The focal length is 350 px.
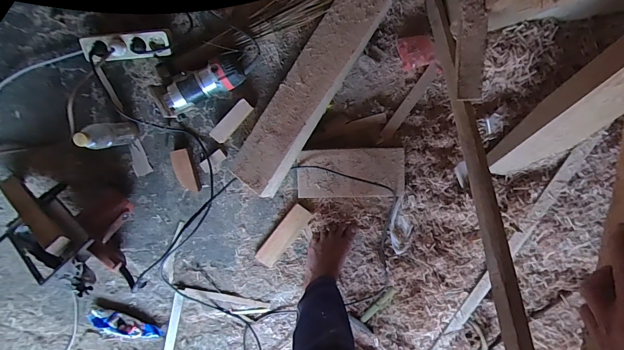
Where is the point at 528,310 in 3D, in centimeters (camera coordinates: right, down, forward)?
(52.3, 32.8, 86.0)

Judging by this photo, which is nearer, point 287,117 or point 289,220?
point 287,117

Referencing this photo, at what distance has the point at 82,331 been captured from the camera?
992mm

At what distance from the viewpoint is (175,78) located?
0.833 meters

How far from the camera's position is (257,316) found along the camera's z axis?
100.5 cm

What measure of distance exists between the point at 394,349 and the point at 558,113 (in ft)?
2.389

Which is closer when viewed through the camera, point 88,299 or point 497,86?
point 497,86

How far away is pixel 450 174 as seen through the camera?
854 mm

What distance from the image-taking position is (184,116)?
885 mm

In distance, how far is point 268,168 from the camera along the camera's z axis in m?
0.821

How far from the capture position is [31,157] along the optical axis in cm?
89.9

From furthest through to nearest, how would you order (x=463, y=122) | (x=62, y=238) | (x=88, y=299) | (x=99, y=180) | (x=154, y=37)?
(x=88, y=299), (x=99, y=180), (x=154, y=37), (x=62, y=238), (x=463, y=122)

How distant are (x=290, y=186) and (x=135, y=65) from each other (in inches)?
19.12

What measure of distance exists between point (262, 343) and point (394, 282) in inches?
16.47

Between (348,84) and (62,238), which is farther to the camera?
(348,84)

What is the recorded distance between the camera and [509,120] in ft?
2.641

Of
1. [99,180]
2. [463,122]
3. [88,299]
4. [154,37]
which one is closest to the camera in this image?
[463,122]

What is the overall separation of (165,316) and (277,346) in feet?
1.073

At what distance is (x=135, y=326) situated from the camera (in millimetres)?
984

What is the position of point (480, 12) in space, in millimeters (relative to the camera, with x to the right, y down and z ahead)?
(292, -282, 614)

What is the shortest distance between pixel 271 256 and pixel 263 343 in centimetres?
26.6

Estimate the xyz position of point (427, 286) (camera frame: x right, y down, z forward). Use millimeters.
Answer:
(296, 287, 913)

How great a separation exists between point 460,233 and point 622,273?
58.6 centimetres
